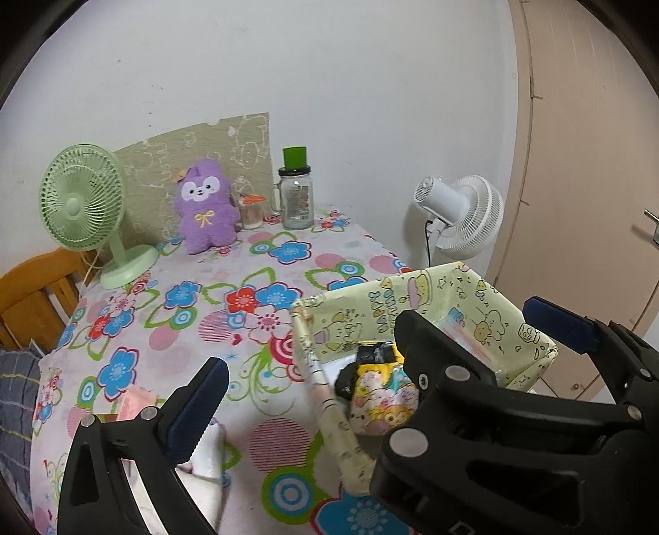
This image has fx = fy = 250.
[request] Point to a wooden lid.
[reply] I can't tell, because I don't see any wooden lid.
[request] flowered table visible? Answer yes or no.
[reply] yes
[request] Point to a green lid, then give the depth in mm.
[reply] (295,158), 483 millimetres
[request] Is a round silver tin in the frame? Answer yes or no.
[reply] no
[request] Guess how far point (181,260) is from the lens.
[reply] roughly 478 millimetres
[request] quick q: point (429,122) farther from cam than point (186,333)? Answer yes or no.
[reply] yes
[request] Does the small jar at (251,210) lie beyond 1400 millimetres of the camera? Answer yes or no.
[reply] no
